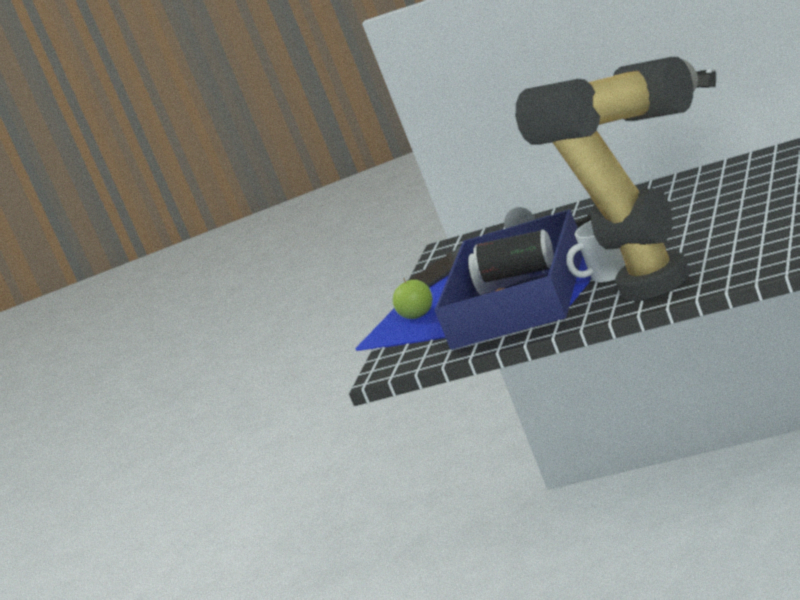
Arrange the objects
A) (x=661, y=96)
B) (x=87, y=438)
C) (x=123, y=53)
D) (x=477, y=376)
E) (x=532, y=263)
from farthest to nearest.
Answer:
1. (x=123, y=53)
2. (x=87, y=438)
3. (x=477, y=376)
4. (x=532, y=263)
5. (x=661, y=96)

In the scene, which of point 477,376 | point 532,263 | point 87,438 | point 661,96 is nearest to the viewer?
point 661,96

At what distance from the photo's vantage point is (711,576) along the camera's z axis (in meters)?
3.683

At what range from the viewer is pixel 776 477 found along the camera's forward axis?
154.84 inches

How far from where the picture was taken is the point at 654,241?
3.186 meters

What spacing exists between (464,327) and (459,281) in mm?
178

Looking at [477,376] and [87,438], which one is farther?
[87,438]

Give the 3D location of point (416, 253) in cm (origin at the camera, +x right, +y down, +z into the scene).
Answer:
(4.9, -13.7, 602.9)

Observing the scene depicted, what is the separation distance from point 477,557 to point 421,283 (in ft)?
2.633

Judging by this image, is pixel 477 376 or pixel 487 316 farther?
pixel 477 376

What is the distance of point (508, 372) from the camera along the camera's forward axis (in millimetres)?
4162

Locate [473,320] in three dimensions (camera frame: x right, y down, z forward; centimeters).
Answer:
(11.9, 3.3, 330.5)

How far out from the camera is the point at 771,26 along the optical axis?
12.320 ft

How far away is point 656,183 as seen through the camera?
146.59 inches

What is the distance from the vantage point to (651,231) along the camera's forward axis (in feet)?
10.431

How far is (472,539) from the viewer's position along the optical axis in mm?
4177

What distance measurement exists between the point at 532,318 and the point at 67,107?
156.37 inches

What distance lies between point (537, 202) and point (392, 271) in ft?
6.520

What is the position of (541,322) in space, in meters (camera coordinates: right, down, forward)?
(0.227, 0.036, 3.284)

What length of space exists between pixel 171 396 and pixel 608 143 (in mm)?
2123

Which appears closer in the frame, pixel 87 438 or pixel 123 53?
pixel 87 438

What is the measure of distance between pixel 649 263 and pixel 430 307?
1.512ft

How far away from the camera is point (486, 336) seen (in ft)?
10.865
